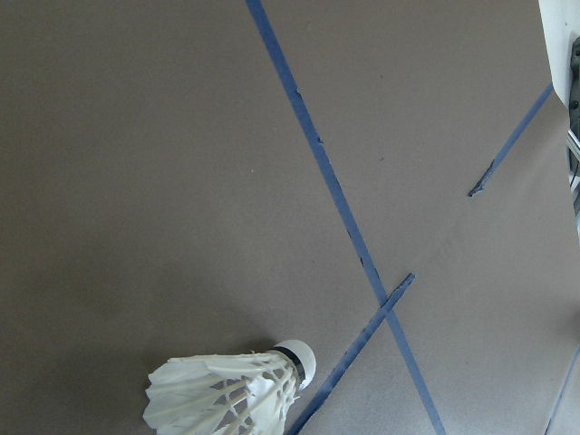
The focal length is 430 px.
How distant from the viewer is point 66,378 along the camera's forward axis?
6.77 inches

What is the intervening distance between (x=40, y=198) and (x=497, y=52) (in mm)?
435

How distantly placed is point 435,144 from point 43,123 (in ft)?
0.953

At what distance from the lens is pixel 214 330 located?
218mm

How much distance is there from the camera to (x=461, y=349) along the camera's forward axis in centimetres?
39.8

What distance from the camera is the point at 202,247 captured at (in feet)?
0.695

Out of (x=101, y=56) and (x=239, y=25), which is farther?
(x=239, y=25)

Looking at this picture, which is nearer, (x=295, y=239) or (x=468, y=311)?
(x=295, y=239)

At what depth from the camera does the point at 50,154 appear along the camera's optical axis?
16.6cm

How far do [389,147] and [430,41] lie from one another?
106 mm

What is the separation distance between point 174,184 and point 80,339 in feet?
0.255

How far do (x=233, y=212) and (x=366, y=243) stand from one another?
0.372 feet

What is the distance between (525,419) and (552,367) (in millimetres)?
100

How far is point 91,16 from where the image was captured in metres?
0.175

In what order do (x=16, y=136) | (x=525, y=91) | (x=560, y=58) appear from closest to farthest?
(x=16, y=136)
(x=525, y=91)
(x=560, y=58)

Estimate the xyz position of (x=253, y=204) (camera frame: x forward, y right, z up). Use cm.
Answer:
(23.2, -2.0, 1.2)

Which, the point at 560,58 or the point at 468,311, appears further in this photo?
the point at 560,58

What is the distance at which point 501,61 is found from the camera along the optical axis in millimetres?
435

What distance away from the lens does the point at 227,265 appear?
222 mm

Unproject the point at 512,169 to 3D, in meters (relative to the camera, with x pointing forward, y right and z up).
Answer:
(0.461, 0.241, 0.061)

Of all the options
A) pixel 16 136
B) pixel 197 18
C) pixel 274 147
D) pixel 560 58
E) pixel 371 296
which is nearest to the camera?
pixel 16 136

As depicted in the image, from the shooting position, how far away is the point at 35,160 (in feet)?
0.534

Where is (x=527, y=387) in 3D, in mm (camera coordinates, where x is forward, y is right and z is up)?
(515, 288, -196)
